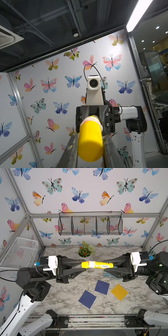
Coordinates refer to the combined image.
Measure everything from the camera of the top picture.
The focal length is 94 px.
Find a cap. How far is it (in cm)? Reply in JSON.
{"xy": [90, 143], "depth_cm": 7.8}
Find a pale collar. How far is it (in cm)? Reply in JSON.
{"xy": [90, 120], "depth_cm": 10.3}
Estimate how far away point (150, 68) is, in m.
0.573
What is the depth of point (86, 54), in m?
0.765
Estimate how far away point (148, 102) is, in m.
0.715
